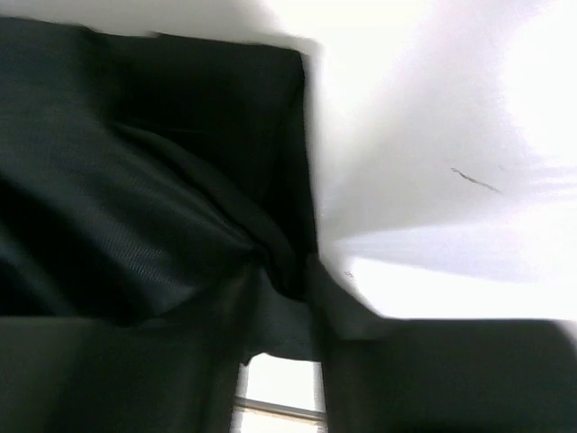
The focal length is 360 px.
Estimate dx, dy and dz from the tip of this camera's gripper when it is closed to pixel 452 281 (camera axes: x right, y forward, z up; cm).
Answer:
(7.2, 0.1, -1.0)

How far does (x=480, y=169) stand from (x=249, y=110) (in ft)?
0.248

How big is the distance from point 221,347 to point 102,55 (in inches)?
3.82

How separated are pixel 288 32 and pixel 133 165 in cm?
6.9

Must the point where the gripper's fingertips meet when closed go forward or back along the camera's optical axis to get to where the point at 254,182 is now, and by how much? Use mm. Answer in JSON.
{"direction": "back", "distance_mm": 22}

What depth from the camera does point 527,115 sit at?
0.097 m

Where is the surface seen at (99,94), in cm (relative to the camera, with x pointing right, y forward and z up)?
(-6.4, 11.3, 3.9)

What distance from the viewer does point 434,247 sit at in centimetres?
14.0

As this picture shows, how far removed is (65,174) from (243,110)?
0.242 feet

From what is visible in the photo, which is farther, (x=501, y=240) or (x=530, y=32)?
(x=501, y=240)

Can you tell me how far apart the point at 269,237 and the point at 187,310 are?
0.055m

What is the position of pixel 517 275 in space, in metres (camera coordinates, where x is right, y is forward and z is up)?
(0.087, 0.139, -0.024)

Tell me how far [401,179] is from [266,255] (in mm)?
59

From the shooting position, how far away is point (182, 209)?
0.132 meters

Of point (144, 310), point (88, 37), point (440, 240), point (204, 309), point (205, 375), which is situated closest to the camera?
point (205, 375)

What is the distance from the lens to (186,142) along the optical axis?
0.399 feet

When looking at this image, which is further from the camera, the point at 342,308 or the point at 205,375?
the point at 342,308

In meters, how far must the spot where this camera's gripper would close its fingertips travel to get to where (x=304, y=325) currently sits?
0.040

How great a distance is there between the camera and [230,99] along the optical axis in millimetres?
111

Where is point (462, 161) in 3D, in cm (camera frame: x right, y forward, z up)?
(5.2, 11.2, 1.7)

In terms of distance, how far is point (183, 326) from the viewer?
0.073m

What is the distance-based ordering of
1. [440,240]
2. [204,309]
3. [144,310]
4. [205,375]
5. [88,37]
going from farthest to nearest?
[144,310]
[440,240]
[88,37]
[204,309]
[205,375]

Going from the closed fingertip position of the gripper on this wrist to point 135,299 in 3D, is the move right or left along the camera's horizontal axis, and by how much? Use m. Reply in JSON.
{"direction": "left", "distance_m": 0.066}

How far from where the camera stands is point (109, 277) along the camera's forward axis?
152 mm

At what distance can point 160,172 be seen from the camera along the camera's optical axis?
124 mm

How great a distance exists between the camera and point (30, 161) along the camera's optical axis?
130 mm

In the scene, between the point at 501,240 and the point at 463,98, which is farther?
the point at 501,240
